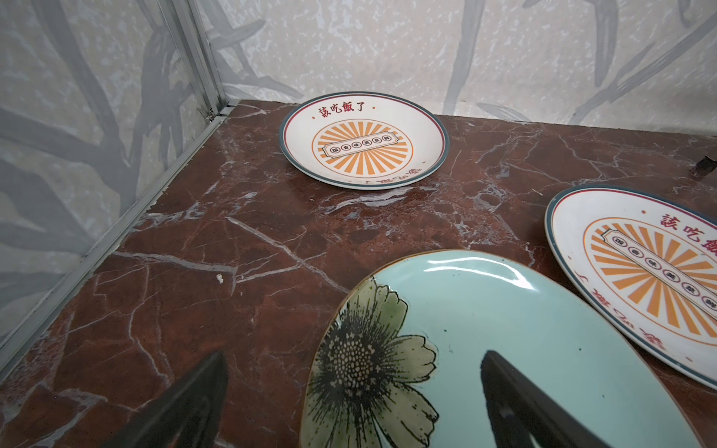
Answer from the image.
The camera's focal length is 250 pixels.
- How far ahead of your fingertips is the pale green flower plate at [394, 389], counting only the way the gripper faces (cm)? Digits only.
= 2.6
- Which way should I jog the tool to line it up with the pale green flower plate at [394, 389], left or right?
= right
